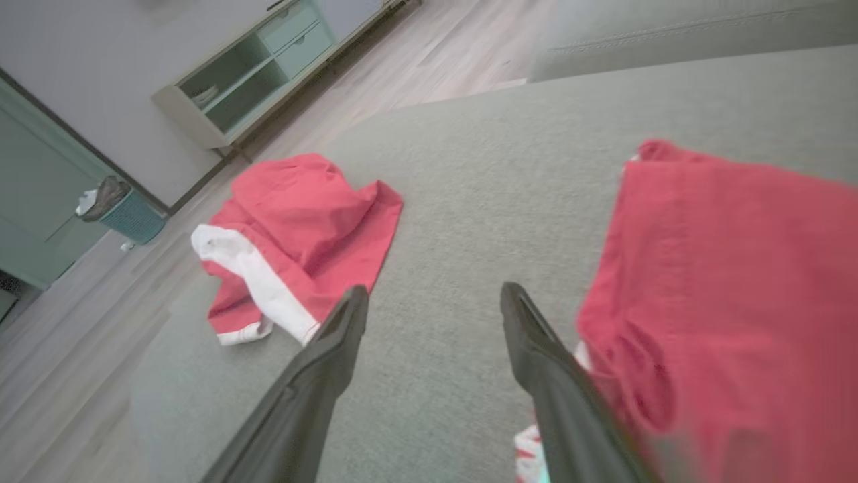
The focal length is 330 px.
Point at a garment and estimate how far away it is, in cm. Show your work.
Pixel: (293, 242)
Endpoints: (246, 342), (326, 160)
Span in the image = sqrt((326 - 246)**2 + (342 - 160)**2) = 199 px
Physical span ~ 16.1 cm
Distance from the camera = focal length * physical span / span in the image = 330 * 16.1 / 199 = 26.7 cm
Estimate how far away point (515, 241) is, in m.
0.191
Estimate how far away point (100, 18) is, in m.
1.427
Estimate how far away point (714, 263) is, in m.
0.095
